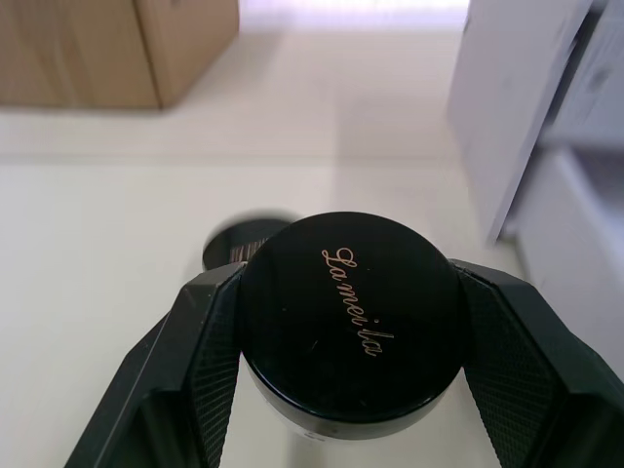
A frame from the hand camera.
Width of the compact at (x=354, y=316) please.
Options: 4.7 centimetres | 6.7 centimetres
4.7 centimetres

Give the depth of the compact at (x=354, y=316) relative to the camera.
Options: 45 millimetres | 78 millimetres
78 millimetres

